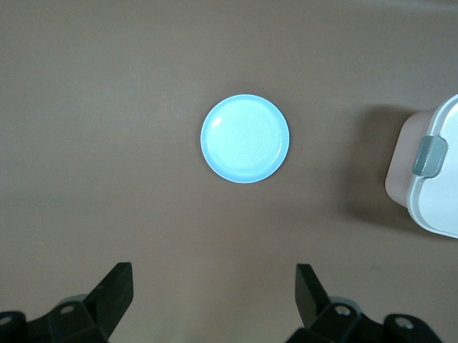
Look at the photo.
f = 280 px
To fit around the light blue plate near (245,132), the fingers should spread 7 inches.
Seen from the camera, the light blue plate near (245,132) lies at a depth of 23 inches.
